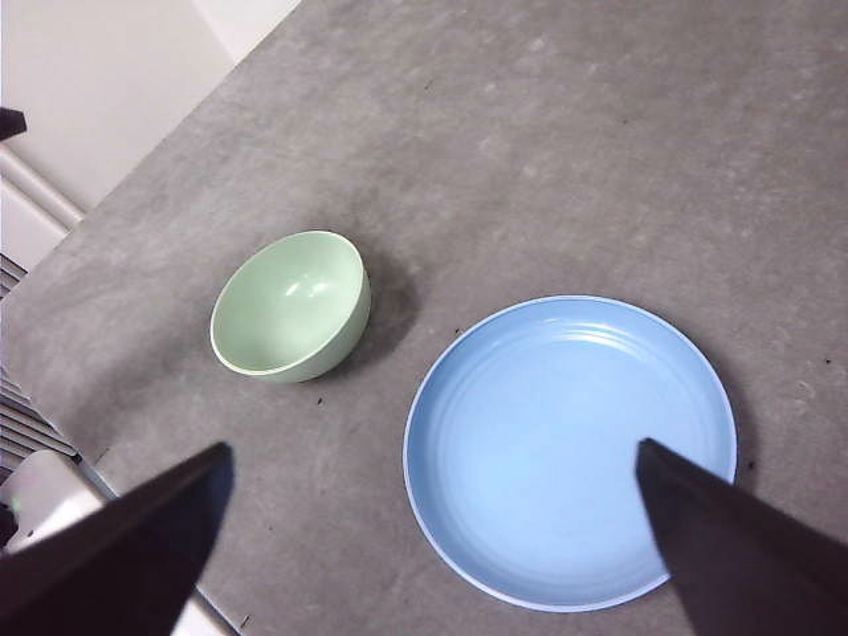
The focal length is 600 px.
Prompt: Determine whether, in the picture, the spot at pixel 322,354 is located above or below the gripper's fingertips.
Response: above

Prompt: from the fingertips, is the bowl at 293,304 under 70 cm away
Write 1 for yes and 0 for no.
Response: 1

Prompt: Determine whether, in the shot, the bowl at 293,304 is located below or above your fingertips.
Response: above

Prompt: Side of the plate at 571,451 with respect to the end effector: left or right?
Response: right

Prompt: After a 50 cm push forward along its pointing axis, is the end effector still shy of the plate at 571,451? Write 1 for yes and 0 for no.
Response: 0

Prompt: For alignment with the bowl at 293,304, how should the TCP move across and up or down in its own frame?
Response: left by 12.8 cm, down by 11.4 cm

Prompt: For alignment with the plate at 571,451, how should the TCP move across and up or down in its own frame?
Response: right by 8.7 cm, down by 14.5 cm

